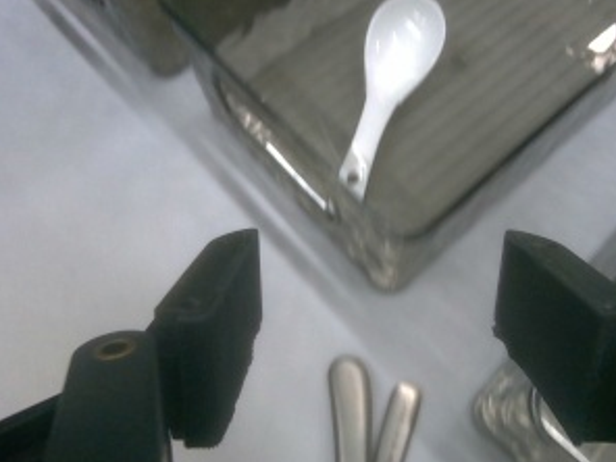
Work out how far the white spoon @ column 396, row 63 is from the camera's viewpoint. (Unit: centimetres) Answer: approximately 24.3 centimetres
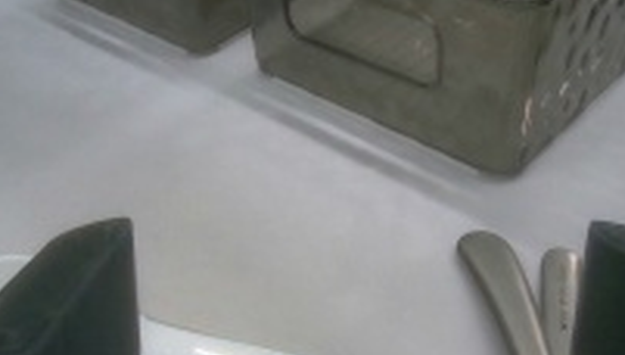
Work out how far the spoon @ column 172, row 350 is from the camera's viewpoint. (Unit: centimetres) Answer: approximately 21.5 centimetres
